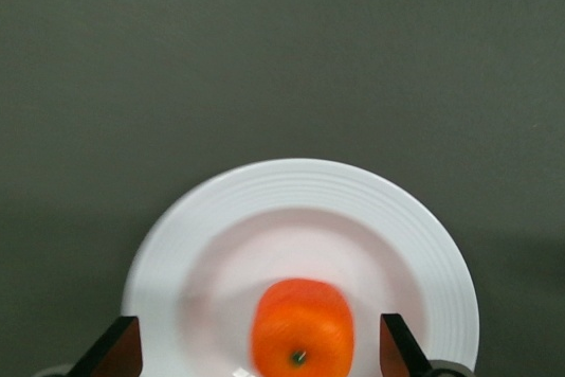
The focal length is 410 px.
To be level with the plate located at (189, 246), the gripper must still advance 10.0 centimeters.
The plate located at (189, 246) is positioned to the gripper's left.
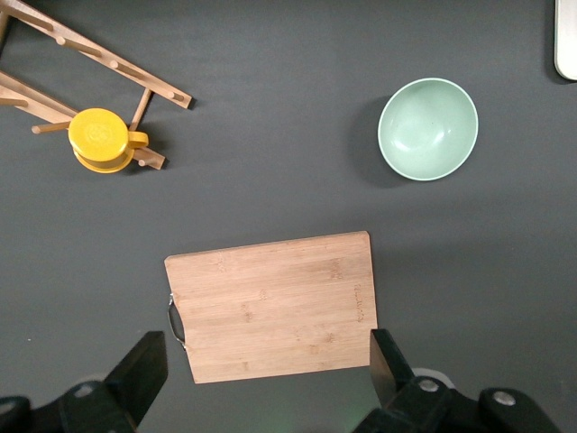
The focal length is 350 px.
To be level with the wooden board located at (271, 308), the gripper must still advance 40.8 centimeters.
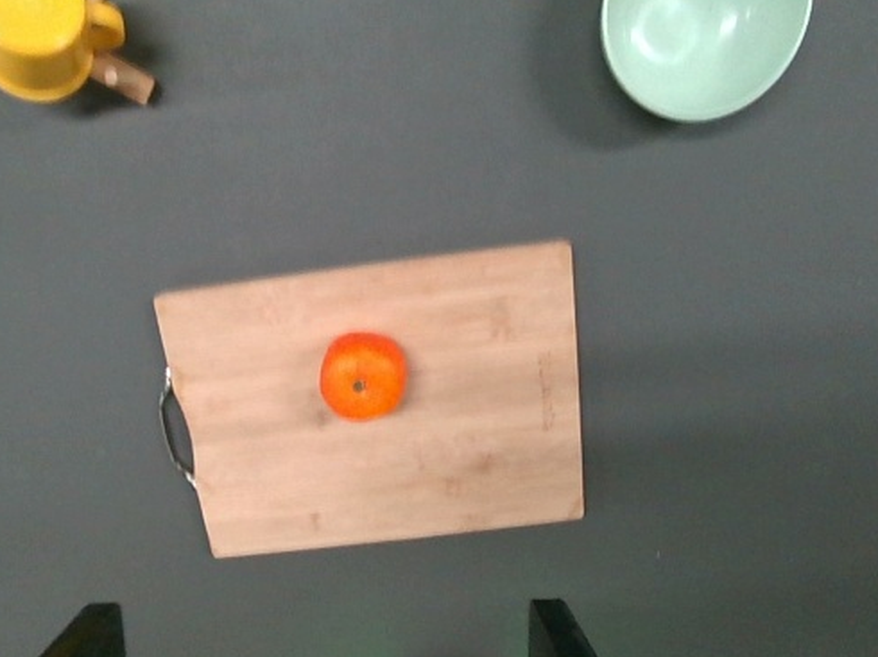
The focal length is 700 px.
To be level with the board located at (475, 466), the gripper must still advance 42.5 centimeters.
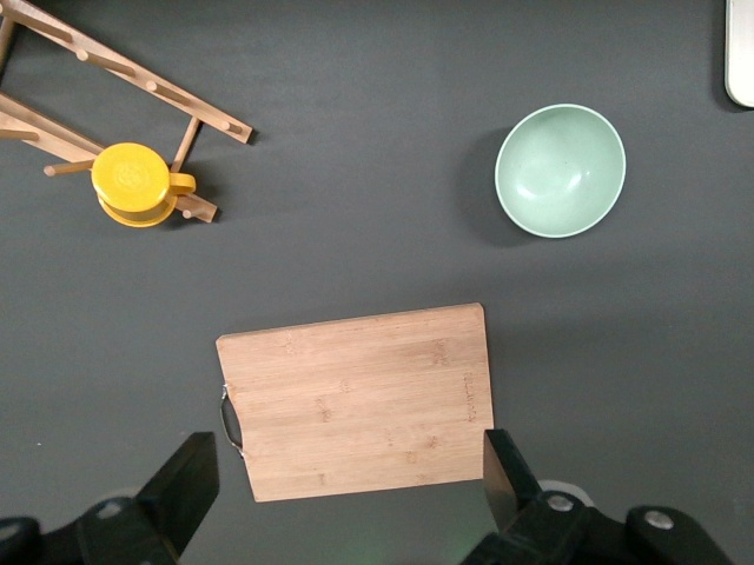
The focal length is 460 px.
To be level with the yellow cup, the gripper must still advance 28.2 centimeters.
